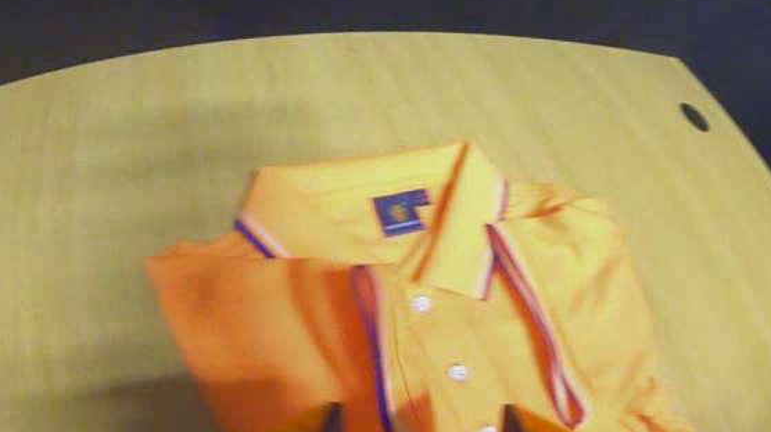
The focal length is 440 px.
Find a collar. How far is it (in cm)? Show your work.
Pixel: (305, 218)
Edge pixels: (255, 176), (489, 223)
Apparent size = √((489 − 255)² + (223 − 176)²) = 239 px
Actual size ≈ 15.9 cm
Depth = focal length × actual size ÷ apparent size = 440 × 15.9 ÷ 239 = 29.3 cm
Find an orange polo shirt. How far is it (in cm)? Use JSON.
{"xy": [416, 290], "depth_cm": 26.3}
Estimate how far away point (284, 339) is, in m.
0.221
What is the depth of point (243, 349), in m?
0.214
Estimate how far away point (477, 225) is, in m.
0.295
